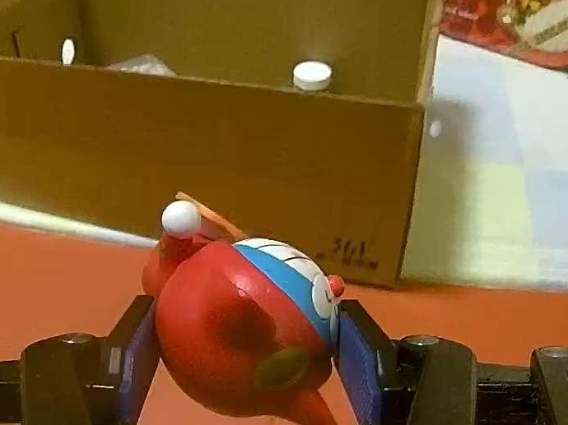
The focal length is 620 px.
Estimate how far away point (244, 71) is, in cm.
54.5
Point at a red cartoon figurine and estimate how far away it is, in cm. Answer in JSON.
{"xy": [246, 321], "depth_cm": 11.4}
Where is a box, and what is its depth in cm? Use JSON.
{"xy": [81, 140], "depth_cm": 36.1}
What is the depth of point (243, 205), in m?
0.35
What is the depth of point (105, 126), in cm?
34.8
